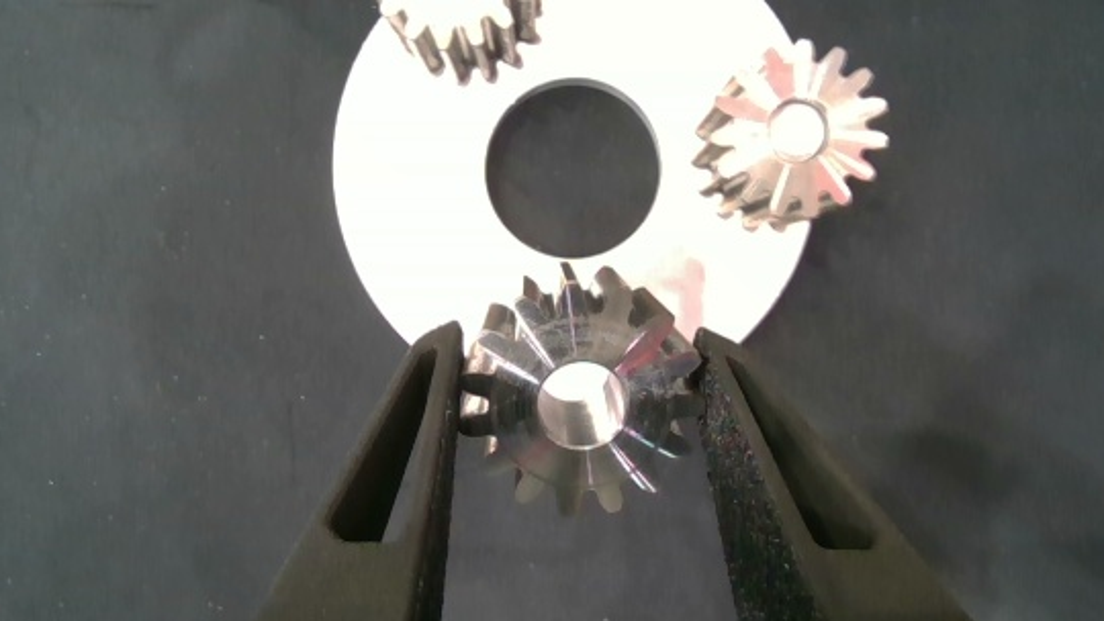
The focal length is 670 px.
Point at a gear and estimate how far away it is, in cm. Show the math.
Location: (579, 401)
Endpoints: (500, 458), (673, 317)
Size in the image = √((673 - 500)² + (458 - 317)²) = 223 px
Physical size ≈ 3.8 cm
Depth = focal length · physical size / size in the image = 670 · 3.8 / 223 = 11.4 cm
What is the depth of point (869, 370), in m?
0.200
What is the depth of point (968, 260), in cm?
19.6
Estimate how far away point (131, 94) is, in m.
0.195
